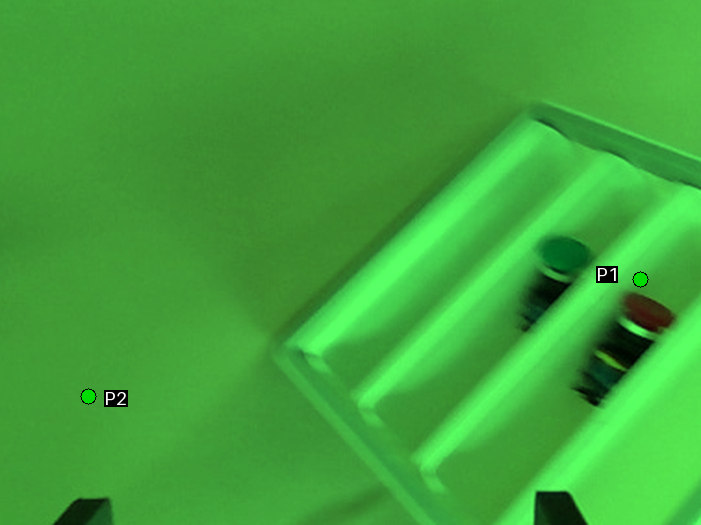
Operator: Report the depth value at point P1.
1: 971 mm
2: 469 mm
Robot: 2: 469 mm
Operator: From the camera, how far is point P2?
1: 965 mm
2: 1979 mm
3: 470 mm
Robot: 3: 470 mm
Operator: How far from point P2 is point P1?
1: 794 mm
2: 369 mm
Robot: 2: 369 mm
